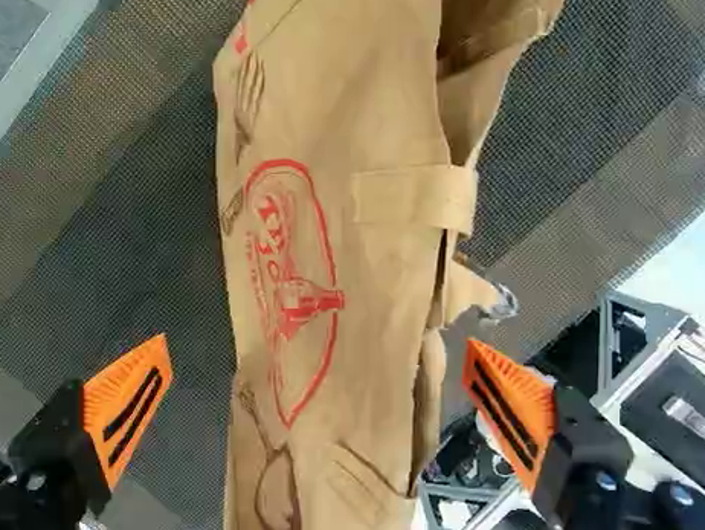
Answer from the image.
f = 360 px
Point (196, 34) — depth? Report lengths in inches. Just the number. 15.1
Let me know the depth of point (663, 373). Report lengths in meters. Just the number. 0.622
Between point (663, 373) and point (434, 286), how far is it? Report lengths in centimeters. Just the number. 70.4
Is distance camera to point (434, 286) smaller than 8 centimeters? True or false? False.
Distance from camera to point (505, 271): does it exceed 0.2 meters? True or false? True.
